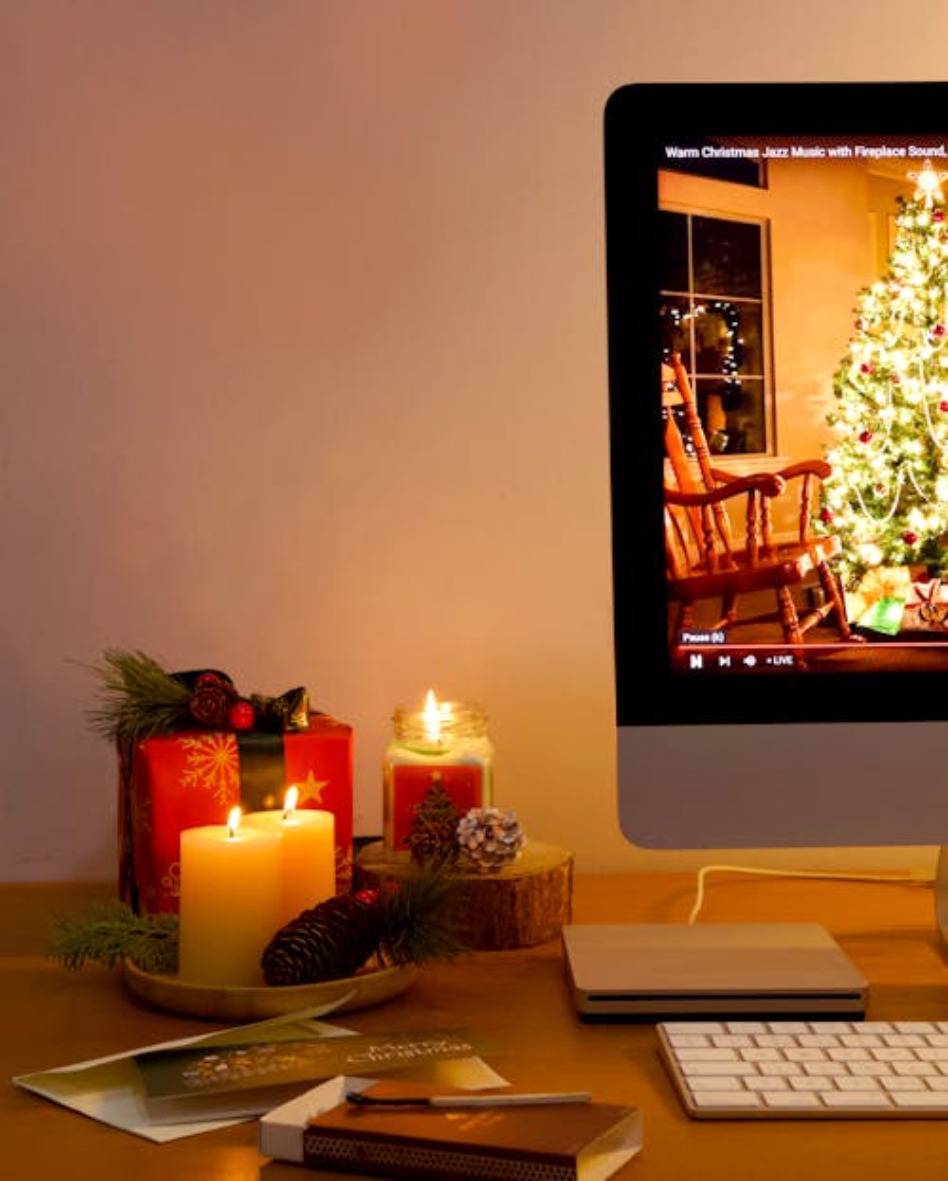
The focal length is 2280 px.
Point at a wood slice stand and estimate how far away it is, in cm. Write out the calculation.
Pixel: (495, 895)
Edge pixels: (355, 872), (571, 908)
Size in pixels = √((571 - 355)² + (908 - 872)²) = 219 px
Actual size ≈ 11.9 cm
Depth = focal length × actual size / size in pixels = 2280 × 11.9 / 219 = 123.9 cm
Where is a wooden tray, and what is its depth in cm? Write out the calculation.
Pixel: (266, 998)
Edge pixels: (137, 994), (414, 979)
Size in pixels = √((414 - 137)² + (994 - 979)²) = 277 px
Actual size ≈ 13.5 cm
Depth = focal length × actual size / size in pixels = 2280 × 13.5 / 277 = 111.1 cm
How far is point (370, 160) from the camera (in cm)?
145.4
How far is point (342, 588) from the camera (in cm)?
145.9
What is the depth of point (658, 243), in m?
1.152
